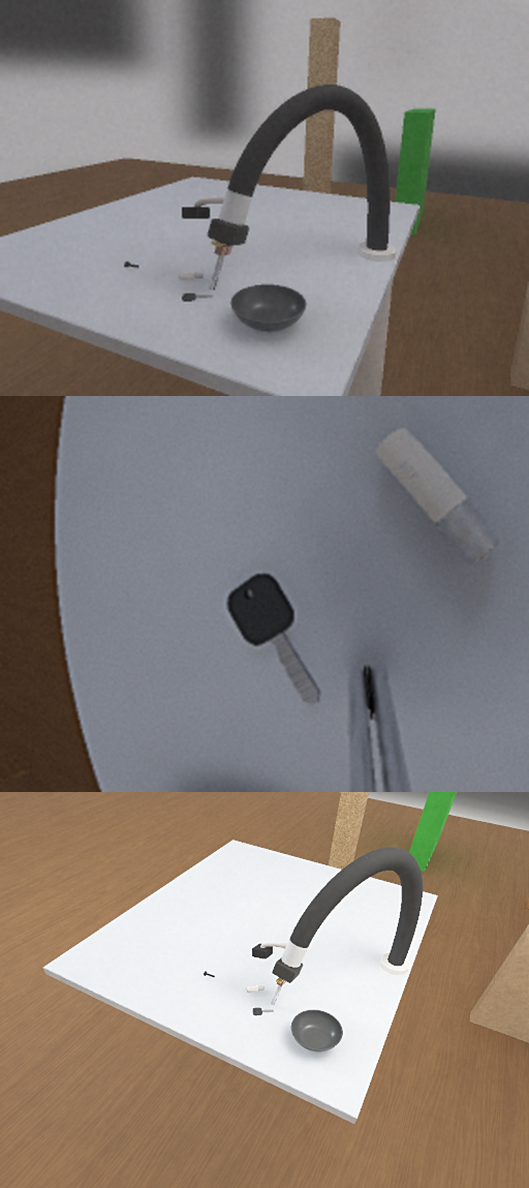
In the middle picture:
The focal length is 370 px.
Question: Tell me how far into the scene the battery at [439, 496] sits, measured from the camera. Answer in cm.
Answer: 10.3

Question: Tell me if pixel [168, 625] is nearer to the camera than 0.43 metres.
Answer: Yes

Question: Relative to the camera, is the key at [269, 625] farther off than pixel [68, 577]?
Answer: No

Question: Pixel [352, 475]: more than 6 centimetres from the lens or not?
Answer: Yes

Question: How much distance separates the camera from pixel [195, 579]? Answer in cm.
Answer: 16.8

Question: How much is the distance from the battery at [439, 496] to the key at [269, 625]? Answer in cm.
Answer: 8.2

